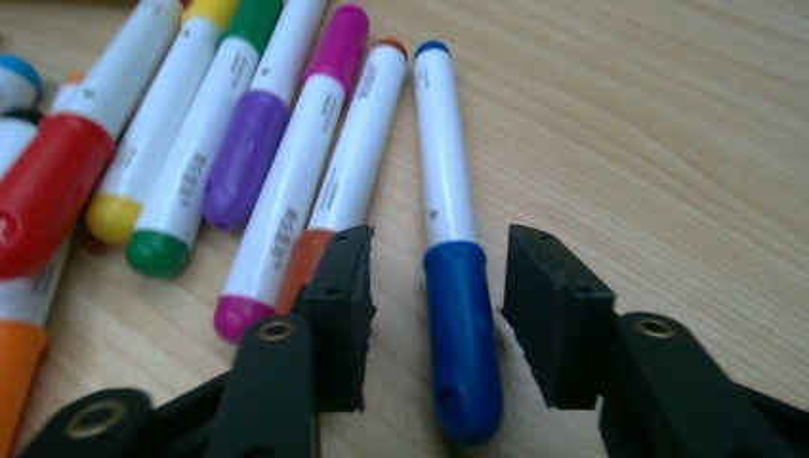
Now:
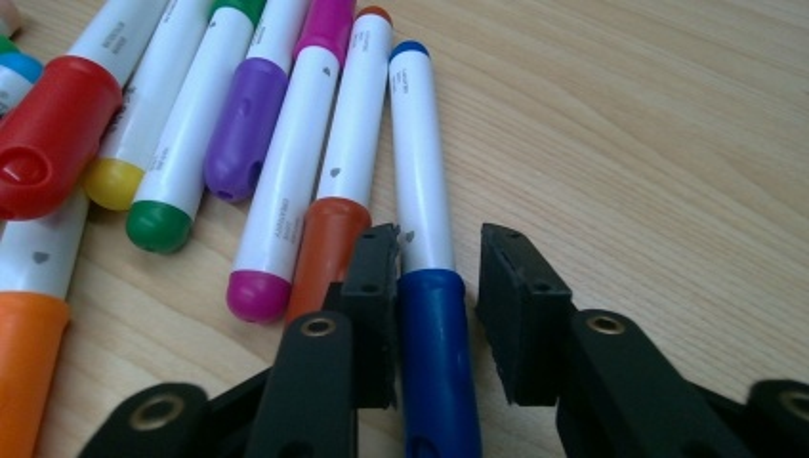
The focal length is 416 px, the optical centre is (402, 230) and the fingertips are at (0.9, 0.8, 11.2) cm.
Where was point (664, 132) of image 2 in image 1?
[750, 180]
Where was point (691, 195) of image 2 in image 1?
[781, 248]
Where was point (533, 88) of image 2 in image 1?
[609, 129]
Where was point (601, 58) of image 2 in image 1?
[679, 99]
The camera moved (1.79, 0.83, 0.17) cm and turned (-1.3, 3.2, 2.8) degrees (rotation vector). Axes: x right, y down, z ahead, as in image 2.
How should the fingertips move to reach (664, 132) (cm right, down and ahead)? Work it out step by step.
In image 1: (750, 180)
Lens distortion: small
With the camera's turn undone = (750, 180) rotated by (1.3, -3.2, -2.8) degrees = (710, 157)
Shift in x = 710 - 664 = 46 px
Pixels from centre = 710 - 402 = 308 px
Depth = (focal length * move right - pixels from centre * move ahead) / shift = (416 * 1.79 - 308 * 0.17) / 46 = (744.64 - 52.36) / 46 = 692.28 / 46 = 15.0 cm
Right of the camera = (x - centre x) * depth / focal length = (664 - 402) * 15.0 / 416 = 9.4 cm
Down from the camera = (y - centre y) * depth / focal length = (132 - 230) * 15.0 / 416 = -3.5 cm
Offset = (right, down, depth) - fingertips = (9.4, -3.5, 15.0) - (0.9, 0.8, 11.2) = (8.5, -4.3, 3.8) cm
Between the fingers? no
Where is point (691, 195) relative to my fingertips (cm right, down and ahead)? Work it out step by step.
In image 1: (781, 248)
Lens distortion: small
With the camera's turn undone = (781, 248) rotated by (1.3, -3.2, -2.8) degrees = (741, 221)
Shift in x = 741 - 691 = 50 px
Pixels from centre = 741 - 402 = 339 px
Depth = (focal length * move right - pixels from centre * move ahead) / shift = (416 * 1.79 - 339 * 0.17) / 50 = (744.64 - 57.63) / 50 = 687.01 / 50 = 13.7 cm
Right of the camera = (x - centre x) * depth / focal length = (691 - 402) * 13.7 / 416 = 9.5 cm
Down from the camera = (y - centre y) * depth / focal length = (195 - 230) * 13.7 / 416 = -1.2 cm
Offset = (right, down, depth) - fingertips = (9.5, -1.2, 13.7) - (0.9, 0.8, 11.2) = (8.6, -2.0, 2.5) cm
Between the fingers? no
